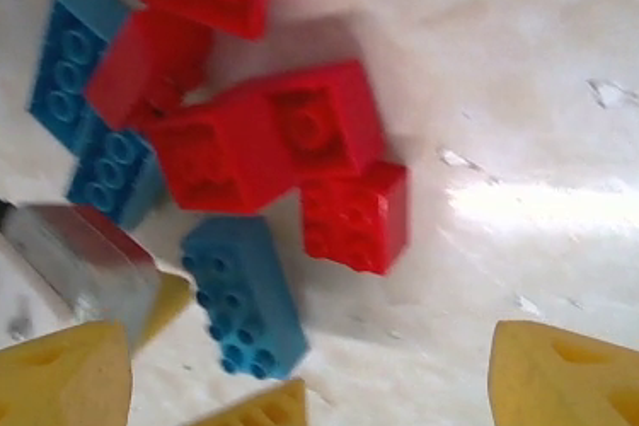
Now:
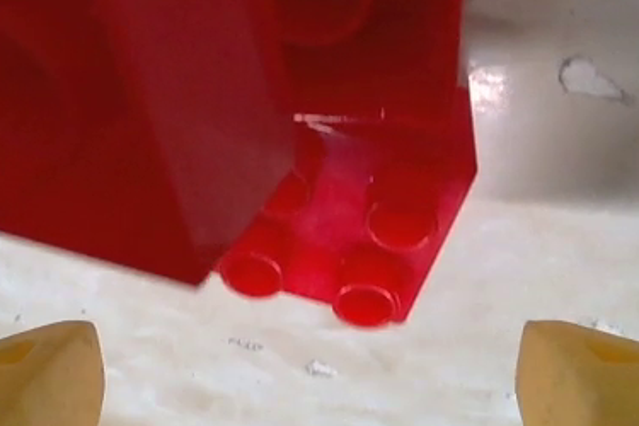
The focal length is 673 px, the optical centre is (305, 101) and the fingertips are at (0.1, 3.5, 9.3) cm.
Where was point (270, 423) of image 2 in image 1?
[378, 374]
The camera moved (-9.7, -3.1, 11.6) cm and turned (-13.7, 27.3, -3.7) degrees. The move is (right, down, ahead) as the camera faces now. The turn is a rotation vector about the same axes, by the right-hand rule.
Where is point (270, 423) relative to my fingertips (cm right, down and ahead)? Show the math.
Match in image 1: (378, 374)
Lens distortion: small
With the camera's turn undone = (378, 374) rotated by (13.7, -27.3, 3.7) degrees = (37, 203)
Parallax in x = 37 - 270 = -233 px
Pixels from centre = 37 - 305 = -268 px
Depth = (focal length * move right - pixels from centre * move ahead) / parallax = (673 * (-9.7) - (-268) * 11.6) / (-233) = (-6528.1 - (-3108.8)) / (-233) = -3419.3 / (-233) = 14.7 cm
Right of the camera = (x - centre x) * depth / focal length = (270 - 305) * 14.7 / 673 = -0.8 cm
Down from the camera = (y - centre y) * depth / focal length = (423 - 101) * 14.7 / 673 = 7.0 cm
Offset = (right, down, depth) - fingertips = (-0.8, 7.0, 14.7) - (0.1, 3.5, 9.3) = (-0.9, 3.5, 5.4) cm
Is that point where the fingertips would close? no
